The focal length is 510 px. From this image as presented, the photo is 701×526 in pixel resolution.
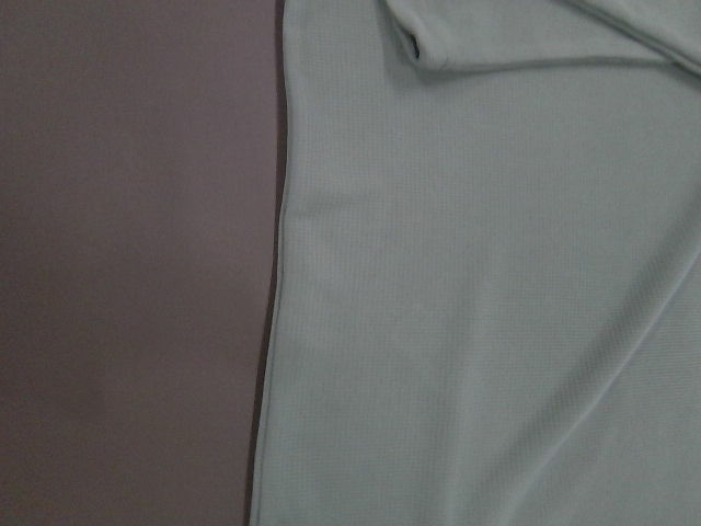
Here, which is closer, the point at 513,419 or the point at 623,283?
the point at 513,419

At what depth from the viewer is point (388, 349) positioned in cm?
24.7

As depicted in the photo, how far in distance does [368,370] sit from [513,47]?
0.185m

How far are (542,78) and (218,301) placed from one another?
20.9 centimetres

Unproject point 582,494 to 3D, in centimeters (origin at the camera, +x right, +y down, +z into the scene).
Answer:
(12.5, 12.4, 27.5)

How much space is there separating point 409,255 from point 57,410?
16.7 cm

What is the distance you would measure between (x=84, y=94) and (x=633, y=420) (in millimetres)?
322

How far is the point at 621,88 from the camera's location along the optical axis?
11.61 inches

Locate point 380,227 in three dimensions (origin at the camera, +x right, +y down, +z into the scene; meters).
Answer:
(0.014, -0.019, 0.247)

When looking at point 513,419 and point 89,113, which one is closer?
point 89,113

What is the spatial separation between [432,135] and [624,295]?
14.4cm

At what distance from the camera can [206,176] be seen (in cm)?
22.6

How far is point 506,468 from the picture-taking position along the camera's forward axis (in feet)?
0.858

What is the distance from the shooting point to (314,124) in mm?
238

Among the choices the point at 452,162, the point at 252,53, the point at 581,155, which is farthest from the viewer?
the point at 581,155

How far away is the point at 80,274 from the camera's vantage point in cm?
21.0

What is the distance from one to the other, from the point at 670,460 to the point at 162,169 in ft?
1.038

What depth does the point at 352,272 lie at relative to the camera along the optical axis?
0.243 metres

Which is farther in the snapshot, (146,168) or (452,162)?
(452,162)

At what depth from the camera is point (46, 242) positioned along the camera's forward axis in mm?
207

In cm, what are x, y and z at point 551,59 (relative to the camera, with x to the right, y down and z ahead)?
(10.9, -11.3, 27.8)

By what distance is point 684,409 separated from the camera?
298mm

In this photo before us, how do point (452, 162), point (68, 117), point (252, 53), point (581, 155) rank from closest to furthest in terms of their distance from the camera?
1. point (68, 117)
2. point (252, 53)
3. point (452, 162)
4. point (581, 155)
